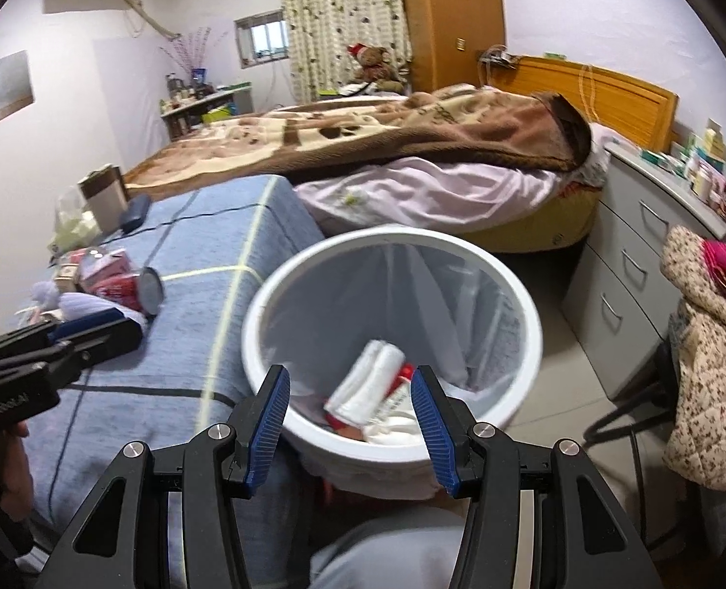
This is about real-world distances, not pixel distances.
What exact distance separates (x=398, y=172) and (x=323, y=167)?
0.540 ft

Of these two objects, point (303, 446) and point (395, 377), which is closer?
point (303, 446)

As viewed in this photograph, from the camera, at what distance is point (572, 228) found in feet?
2.208

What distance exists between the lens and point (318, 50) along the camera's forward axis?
1.949 m

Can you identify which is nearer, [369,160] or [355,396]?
[355,396]

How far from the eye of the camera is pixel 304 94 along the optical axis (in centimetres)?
219.2

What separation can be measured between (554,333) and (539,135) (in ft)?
1.948

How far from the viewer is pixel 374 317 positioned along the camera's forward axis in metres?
0.356

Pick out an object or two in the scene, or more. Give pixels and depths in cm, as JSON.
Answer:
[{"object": "bin", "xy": [526, 390], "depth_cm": 17.2}]

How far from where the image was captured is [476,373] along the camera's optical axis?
322mm

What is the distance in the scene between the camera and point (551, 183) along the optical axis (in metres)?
0.584

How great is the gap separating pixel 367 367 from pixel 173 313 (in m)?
0.214

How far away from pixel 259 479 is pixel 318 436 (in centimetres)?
10.3

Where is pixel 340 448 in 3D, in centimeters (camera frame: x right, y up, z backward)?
(-1.2, -8.9, -15.8)

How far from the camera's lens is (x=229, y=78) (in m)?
2.052

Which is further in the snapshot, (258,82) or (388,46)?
(258,82)

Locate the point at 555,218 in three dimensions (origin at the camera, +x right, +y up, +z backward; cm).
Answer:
(50.9, 19.9, -65.7)

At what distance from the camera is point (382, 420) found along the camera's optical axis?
11.29 inches
